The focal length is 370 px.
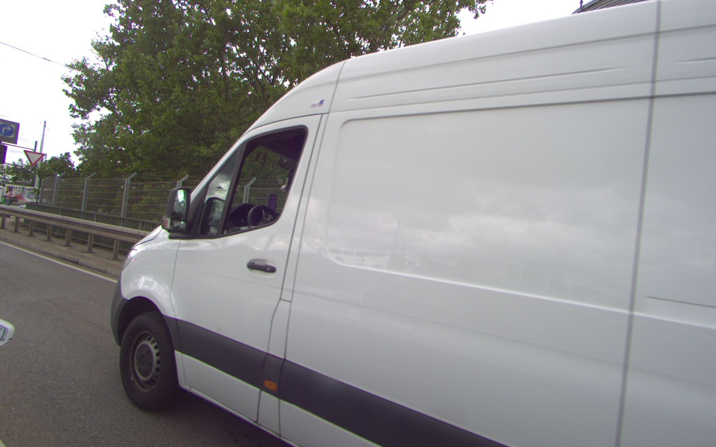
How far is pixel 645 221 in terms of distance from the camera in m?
1.25

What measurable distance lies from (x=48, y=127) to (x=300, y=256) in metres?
57.7

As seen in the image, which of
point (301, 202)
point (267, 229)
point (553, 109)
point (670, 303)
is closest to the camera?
point (670, 303)

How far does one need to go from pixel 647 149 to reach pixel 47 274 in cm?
915

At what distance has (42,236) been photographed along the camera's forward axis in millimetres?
12337

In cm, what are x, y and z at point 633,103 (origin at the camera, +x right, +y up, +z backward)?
(100, 46, -135)

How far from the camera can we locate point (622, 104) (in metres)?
1.36

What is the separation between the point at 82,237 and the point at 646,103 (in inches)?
551

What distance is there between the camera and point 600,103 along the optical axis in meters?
1.39

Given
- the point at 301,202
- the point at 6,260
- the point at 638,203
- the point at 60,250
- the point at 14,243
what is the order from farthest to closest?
the point at 14,243
the point at 60,250
the point at 6,260
the point at 301,202
the point at 638,203

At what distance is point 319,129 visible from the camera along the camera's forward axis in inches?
85.8

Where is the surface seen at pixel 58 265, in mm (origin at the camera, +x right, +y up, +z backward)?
(-6806, -687, -8309)

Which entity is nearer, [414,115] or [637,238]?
[637,238]

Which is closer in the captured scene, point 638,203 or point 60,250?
point 638,203

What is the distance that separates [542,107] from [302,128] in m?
1.34

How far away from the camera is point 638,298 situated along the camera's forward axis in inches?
48.0

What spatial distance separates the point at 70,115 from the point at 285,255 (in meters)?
20.7

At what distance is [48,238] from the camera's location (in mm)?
11092

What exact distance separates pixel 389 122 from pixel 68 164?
914 inches

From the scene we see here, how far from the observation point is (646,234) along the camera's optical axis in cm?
131

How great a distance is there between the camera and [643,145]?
1373mm

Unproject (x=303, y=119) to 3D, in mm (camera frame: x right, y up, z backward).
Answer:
(-343, 679, -2262)

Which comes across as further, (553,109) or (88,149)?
(88,149)
